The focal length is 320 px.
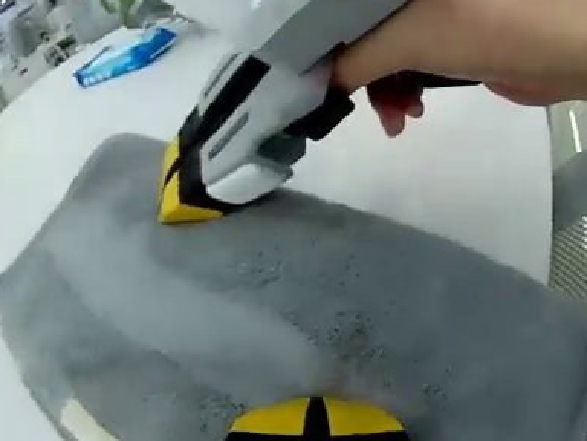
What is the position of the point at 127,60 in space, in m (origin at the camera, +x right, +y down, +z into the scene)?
(-0.260, -0.259, 0.420)

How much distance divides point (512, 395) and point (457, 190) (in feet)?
0.424

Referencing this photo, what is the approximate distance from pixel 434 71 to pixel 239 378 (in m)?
0.136

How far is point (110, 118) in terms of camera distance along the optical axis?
0.325m

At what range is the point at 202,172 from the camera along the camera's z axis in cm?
13.1

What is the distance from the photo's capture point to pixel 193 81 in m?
0.344

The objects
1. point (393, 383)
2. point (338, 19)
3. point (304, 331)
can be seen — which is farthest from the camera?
point (304, 331)

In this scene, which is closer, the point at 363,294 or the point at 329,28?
the point at 329,28

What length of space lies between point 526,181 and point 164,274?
23.9 centimetres

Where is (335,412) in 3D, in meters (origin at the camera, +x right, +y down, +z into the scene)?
(0.013, 0.061, 0.090)

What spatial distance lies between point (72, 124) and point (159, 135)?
19.8cm

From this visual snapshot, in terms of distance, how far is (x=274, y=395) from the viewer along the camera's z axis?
0.382 ft

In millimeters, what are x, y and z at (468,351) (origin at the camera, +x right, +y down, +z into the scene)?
(71, 51, 110)

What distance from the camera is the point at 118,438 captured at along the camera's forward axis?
4.34 inches

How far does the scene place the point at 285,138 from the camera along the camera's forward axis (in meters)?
0.125

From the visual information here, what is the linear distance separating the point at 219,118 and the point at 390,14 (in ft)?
0.325

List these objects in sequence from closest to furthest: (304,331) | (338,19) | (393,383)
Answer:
(338,19) → (393,383) → (304,331)

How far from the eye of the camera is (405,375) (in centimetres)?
11.1

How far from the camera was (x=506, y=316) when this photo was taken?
11.3 centimetres

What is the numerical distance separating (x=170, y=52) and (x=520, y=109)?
496 millimetres

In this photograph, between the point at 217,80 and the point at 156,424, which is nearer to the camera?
the point at 156,424

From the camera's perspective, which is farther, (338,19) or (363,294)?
(363,294)

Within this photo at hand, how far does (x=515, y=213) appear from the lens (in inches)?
6.67
